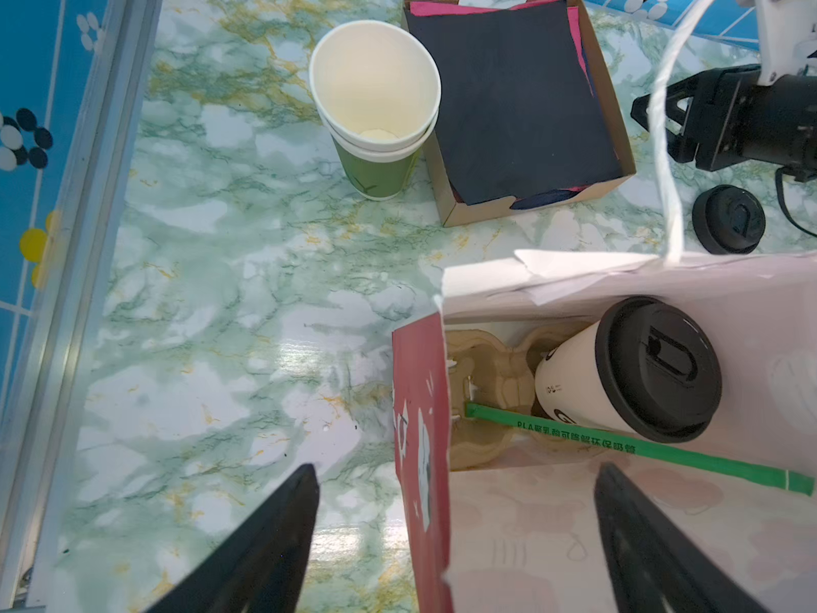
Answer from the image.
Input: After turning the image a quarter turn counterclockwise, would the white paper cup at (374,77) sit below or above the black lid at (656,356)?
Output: Below
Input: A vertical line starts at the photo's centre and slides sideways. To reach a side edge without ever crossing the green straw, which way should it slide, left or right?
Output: Left
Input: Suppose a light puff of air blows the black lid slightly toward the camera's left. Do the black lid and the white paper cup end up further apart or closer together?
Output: Closer together
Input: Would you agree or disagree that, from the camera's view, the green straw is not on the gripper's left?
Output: Agree
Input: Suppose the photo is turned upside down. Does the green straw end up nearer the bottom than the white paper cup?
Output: No
